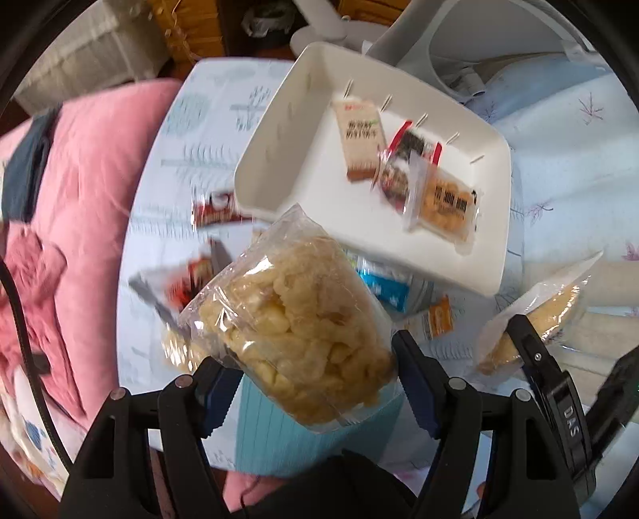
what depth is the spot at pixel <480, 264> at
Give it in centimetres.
27 centimetres

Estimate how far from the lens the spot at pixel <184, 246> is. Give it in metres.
0.28 metres

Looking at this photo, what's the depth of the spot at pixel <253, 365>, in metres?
0.08 metres

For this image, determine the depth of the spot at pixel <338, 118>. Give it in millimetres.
287 millimetres

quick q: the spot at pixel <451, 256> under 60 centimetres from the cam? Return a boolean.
true

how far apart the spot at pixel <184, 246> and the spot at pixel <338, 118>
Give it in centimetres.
26 centimetres

